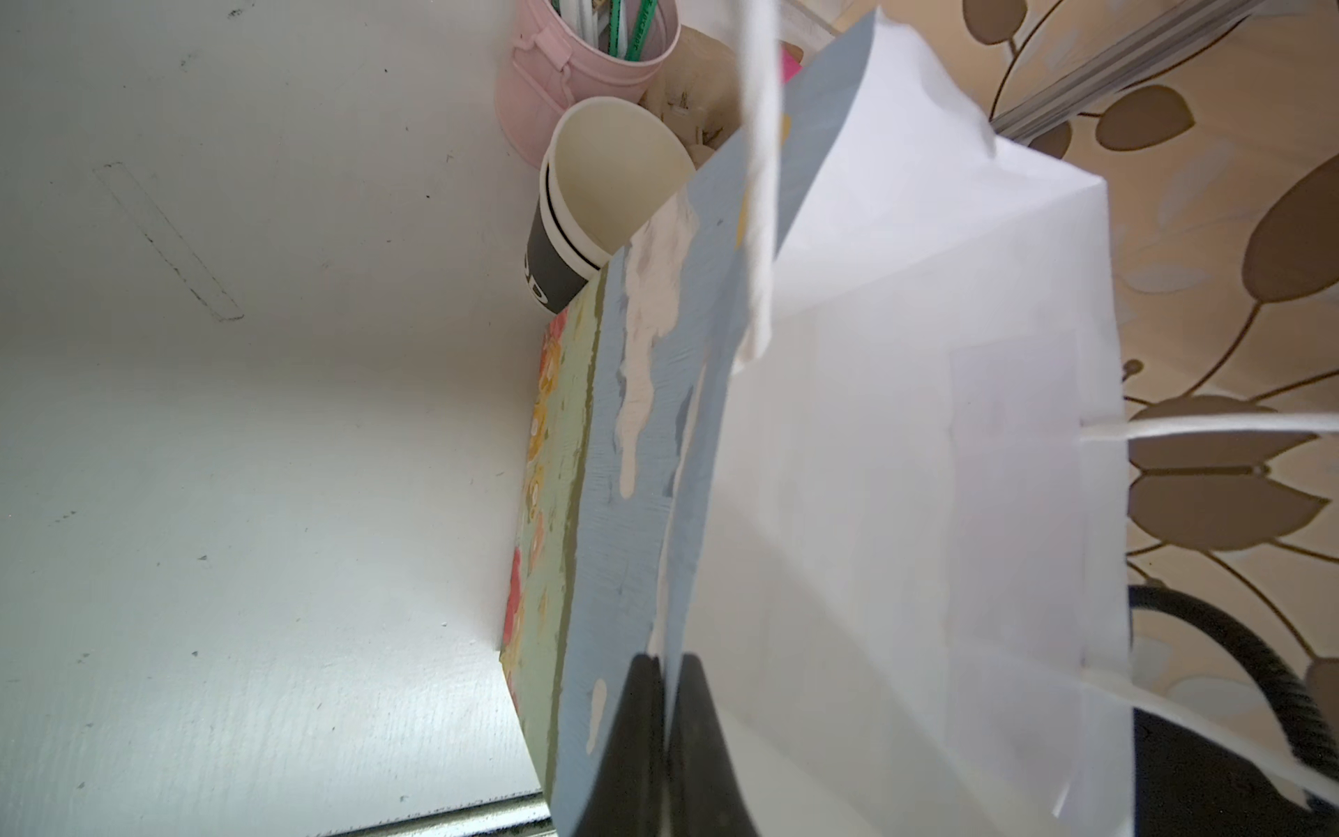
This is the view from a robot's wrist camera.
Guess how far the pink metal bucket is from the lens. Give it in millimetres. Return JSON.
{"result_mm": 273}
